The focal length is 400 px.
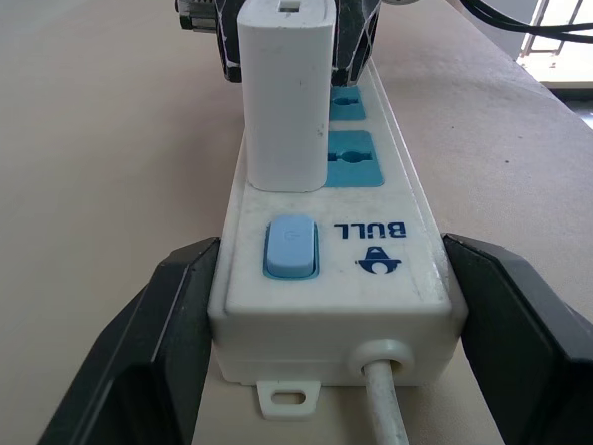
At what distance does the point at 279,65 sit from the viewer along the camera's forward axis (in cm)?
9.3

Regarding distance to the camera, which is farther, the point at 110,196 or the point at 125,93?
the point at 125,93

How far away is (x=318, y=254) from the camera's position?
3.79 inches

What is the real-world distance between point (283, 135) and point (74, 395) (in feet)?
0.24

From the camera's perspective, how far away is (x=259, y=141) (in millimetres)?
106

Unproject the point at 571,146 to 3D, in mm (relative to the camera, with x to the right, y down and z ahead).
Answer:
(135, -37, 192)

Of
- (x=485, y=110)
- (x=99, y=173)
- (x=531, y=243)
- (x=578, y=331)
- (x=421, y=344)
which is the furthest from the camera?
(x=485, y=110)

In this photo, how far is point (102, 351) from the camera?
2.46 inches

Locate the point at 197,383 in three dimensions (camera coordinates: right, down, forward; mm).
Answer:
(-20, 32, 78)

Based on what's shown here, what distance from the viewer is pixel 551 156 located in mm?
186

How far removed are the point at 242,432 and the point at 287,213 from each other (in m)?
0.06

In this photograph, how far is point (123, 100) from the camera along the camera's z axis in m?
0.23

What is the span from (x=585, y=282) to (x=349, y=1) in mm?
119

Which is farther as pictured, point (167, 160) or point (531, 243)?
point (167, 160)

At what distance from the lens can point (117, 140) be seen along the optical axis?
7.62 inches

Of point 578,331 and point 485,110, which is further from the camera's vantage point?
point 485,110

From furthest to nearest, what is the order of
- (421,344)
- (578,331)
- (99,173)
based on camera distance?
(99,173)
(421,344)
(578,331)

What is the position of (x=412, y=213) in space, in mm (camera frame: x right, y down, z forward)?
(32, -2, 108)

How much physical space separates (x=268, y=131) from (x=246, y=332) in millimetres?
51

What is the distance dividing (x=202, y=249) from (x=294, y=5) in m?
0.07

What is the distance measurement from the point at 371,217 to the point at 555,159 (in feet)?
0.43

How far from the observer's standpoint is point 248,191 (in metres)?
0.12

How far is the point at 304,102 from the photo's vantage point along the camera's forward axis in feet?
0.32
